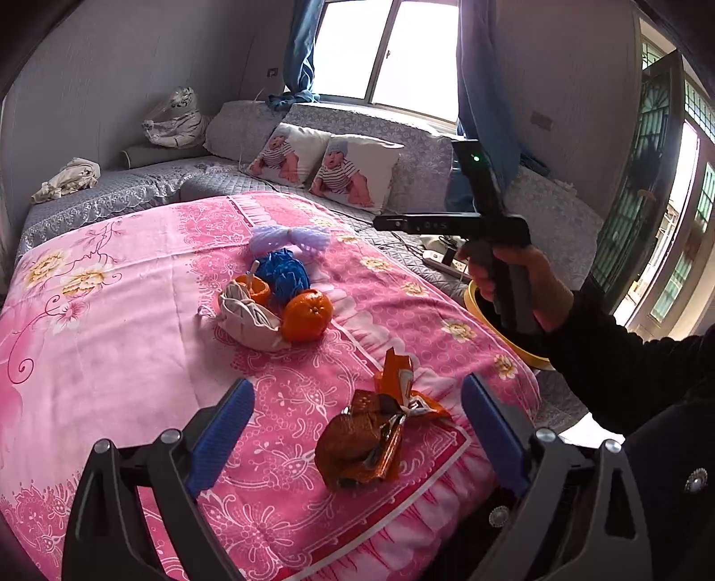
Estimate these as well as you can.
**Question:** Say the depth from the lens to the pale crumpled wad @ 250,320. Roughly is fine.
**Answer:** ~24 cm

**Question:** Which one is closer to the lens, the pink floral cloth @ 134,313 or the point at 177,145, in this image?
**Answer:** the pink floral cloth @ 134,313

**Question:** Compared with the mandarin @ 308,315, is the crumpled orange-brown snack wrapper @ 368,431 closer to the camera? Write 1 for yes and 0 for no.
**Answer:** 1

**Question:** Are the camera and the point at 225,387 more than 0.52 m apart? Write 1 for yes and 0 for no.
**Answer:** 0

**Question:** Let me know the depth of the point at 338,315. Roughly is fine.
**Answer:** ~33 cm

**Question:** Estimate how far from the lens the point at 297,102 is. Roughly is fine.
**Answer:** ~144 cm

